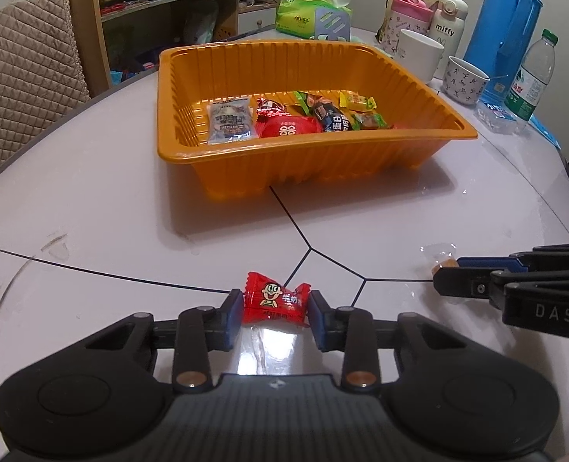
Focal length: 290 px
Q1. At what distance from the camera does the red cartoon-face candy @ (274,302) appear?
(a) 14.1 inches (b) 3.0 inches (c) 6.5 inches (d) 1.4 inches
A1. c

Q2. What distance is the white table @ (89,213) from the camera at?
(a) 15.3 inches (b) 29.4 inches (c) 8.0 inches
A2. c

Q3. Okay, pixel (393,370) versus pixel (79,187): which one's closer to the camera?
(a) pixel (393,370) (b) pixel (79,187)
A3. a

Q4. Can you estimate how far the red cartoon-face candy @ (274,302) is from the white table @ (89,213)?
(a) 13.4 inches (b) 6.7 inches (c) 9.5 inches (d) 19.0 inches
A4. b

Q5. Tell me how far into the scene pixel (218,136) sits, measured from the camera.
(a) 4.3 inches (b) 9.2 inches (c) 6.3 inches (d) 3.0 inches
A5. b

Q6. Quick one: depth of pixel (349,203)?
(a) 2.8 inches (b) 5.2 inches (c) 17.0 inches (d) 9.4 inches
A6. d

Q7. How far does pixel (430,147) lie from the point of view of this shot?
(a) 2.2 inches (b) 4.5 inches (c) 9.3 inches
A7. c

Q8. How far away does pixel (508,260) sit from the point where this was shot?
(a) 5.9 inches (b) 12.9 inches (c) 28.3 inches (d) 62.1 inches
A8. a

